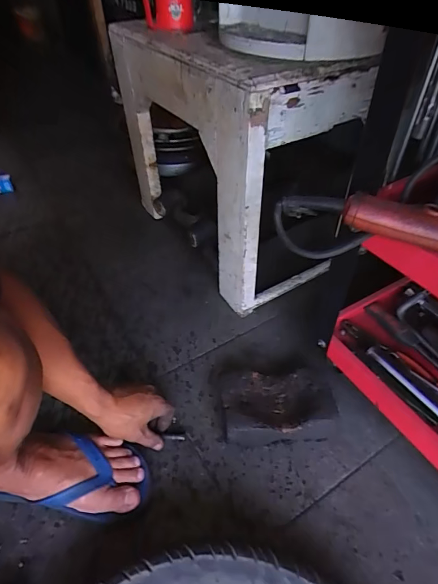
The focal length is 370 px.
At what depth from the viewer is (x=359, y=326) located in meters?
0.64

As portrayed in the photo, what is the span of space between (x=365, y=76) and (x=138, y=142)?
52.1 centimetres

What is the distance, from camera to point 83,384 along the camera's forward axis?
47.5 cm

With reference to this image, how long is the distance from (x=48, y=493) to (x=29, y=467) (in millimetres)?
41

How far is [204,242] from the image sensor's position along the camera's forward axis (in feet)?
2.67

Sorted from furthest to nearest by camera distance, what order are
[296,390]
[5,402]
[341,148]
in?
[341,148], [296,390], [5,402]

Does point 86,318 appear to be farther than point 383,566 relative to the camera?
Yes

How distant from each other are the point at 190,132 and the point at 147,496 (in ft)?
2.79

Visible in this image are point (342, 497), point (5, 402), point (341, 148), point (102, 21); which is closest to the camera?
point (5, 402)

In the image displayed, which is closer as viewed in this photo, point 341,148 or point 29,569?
point 29,569

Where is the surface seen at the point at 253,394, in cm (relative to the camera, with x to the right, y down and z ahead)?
(5.4, 16.2, 58.8)

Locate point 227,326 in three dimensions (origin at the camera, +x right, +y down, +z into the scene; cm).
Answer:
(1.6, 6.8, 72.9)

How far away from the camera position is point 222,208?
2.102 ft

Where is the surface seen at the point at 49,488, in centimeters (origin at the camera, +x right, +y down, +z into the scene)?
(-21.8, 25.2, 47.7)

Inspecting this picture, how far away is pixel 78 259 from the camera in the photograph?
0.90 metres

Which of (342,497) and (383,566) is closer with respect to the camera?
(383,566)

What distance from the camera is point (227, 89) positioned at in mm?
526

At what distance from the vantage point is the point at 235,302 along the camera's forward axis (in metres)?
0.74

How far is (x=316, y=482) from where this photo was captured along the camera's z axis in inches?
21.13

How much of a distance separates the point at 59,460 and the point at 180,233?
0.55 m

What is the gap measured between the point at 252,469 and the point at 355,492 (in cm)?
14.7

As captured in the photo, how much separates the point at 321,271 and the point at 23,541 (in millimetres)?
686

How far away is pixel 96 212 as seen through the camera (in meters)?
1.17
